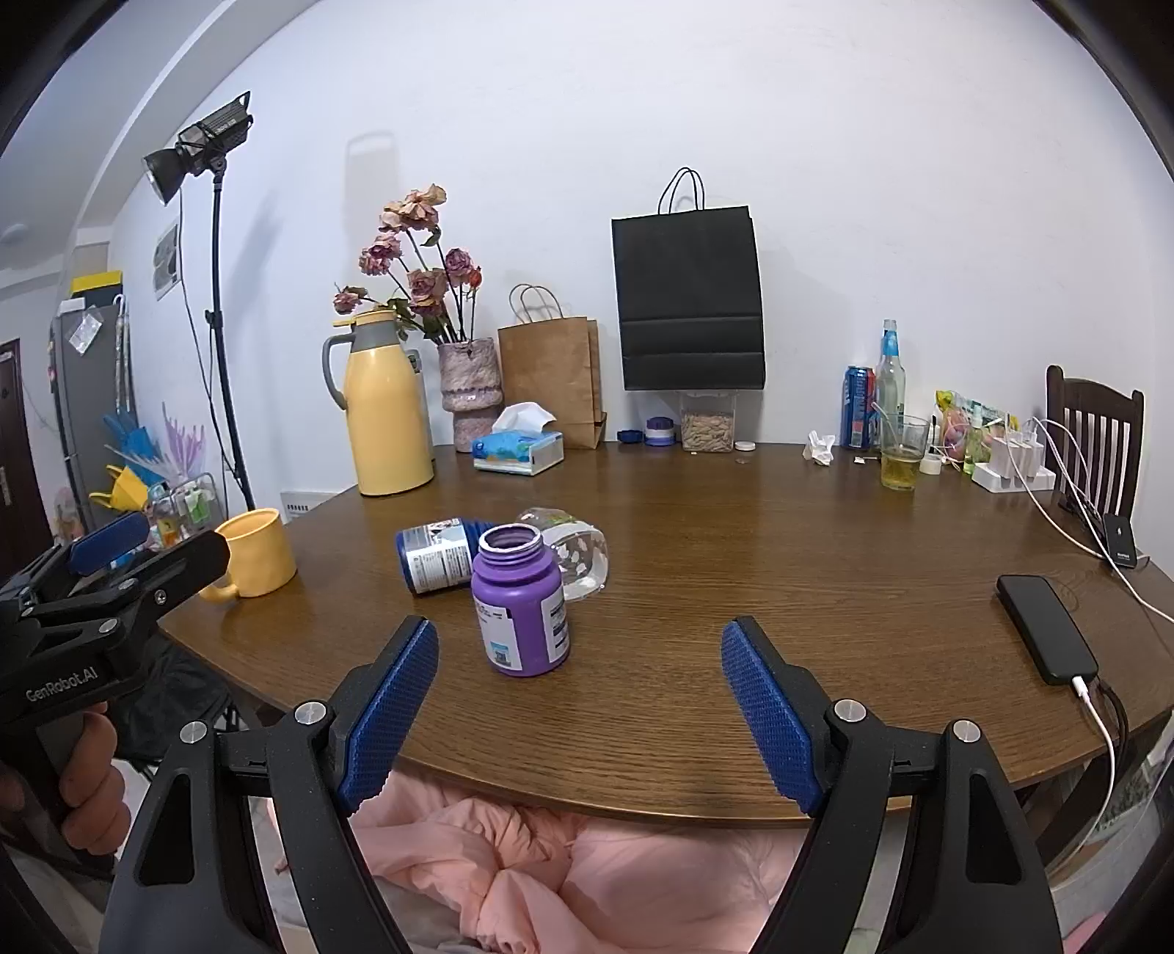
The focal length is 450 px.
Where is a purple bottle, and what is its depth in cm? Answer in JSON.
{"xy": [522, 599], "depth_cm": 27.6}
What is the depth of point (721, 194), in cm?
69.3
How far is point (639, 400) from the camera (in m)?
0.903
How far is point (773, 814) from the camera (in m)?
0.174
